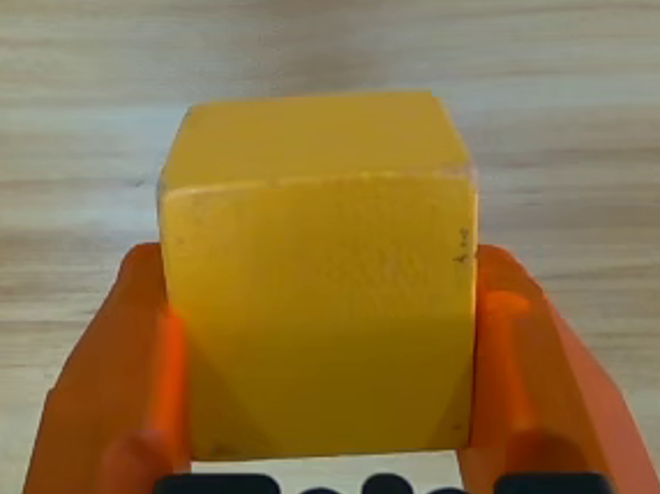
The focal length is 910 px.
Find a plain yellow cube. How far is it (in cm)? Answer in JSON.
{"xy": [317, 213], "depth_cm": 11.6}
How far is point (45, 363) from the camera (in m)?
0.295
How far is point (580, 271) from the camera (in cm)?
28.3
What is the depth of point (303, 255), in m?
0.118
